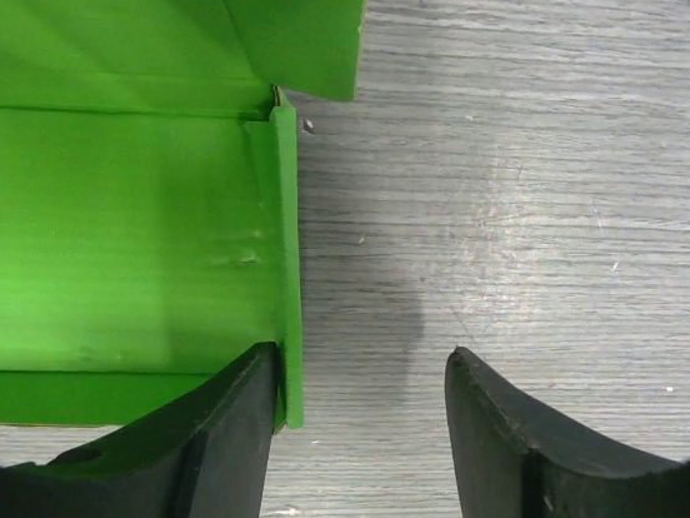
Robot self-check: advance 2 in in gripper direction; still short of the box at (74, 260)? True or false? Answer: False.
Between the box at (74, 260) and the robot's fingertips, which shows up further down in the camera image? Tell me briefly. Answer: The robot's fingertips are further down in the camera image.
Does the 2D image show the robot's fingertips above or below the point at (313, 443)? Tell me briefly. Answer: The robot's fingertips appear above the point at (313, 443) in the 2D image.
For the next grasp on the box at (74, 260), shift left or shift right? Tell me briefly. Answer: Left, as far as I can tell.
